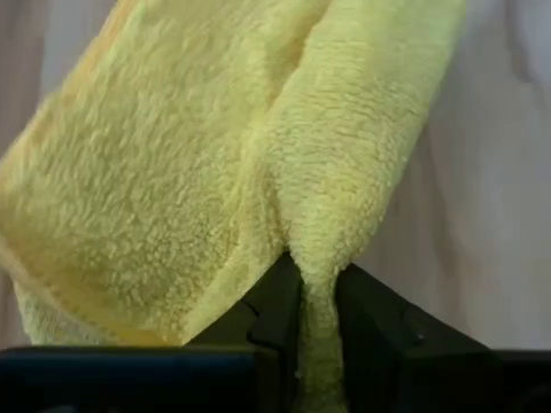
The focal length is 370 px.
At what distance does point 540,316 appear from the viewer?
0.438ft

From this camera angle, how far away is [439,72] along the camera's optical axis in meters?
0.118

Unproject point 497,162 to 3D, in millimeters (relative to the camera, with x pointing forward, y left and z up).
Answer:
(143, -87, 17)

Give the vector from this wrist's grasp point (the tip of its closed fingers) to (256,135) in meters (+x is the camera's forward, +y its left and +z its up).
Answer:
(0.005, 0.019, 0.042)

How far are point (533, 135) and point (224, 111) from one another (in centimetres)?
13.2

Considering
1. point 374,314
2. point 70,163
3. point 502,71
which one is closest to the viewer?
point 374,314

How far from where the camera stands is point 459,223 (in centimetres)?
12.9

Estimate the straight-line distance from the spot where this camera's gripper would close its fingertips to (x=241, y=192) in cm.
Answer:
3.4

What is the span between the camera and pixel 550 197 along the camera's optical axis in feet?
0.494

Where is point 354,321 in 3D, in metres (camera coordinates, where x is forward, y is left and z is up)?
(0.081, -0.017, -0.025)

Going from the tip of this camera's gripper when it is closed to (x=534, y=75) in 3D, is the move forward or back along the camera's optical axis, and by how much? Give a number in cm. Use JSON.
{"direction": "forward", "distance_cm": 5.6}

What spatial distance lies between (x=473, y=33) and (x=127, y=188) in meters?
0.151

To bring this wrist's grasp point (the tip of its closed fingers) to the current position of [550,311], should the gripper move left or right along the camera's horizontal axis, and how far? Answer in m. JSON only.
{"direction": "right", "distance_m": 0.091}

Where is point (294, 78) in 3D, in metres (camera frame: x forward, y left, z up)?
(0.117, -0.006, 0.040)

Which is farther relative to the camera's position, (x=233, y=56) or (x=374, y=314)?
(x=233, y=56)

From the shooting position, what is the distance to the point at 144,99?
0.112m

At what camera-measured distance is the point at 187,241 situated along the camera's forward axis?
0.109m

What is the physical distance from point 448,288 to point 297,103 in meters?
0.077

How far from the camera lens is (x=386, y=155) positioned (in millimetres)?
104

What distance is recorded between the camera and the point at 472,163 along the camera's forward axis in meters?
0.138

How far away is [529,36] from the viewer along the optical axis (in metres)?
0.170

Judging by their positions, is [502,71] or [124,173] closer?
[124,173]

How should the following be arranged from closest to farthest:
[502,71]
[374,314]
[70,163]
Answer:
[374,314] < [70,163] < [502,71]

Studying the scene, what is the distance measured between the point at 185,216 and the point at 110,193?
21 millimetres

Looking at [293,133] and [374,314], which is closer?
[374,314]
